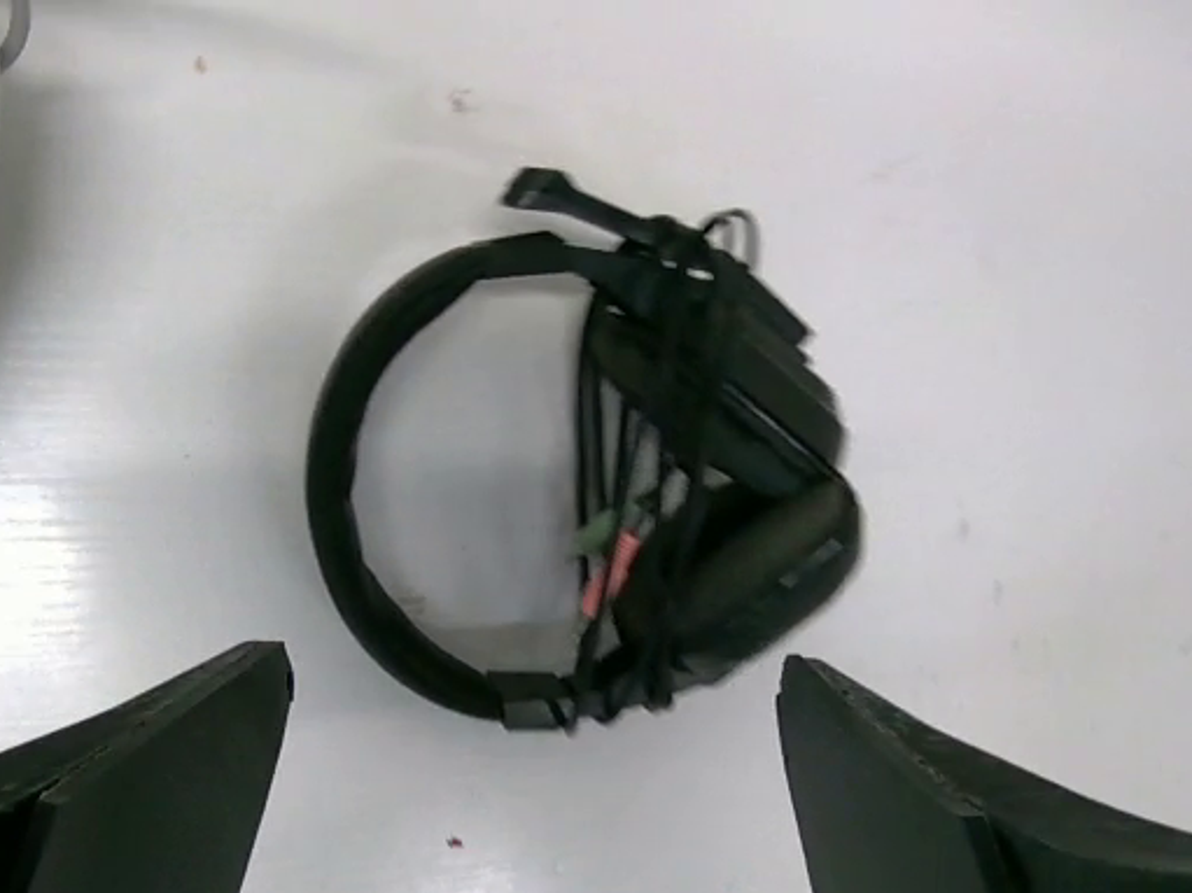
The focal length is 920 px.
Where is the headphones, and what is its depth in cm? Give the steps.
Location: (700, 570)
Edges: (326, 575), (808, 330)
Size in the image = √((808 - 326)² + (575 - 330)²) = 541 px
Real size ≈ 17.4 cm
Depth = focal length · real size / size in the image = 920 · 17.4 / 541 = 29.6 cm
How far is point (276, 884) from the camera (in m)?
0.303
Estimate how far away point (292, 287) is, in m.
0.290
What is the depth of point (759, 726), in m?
0.376
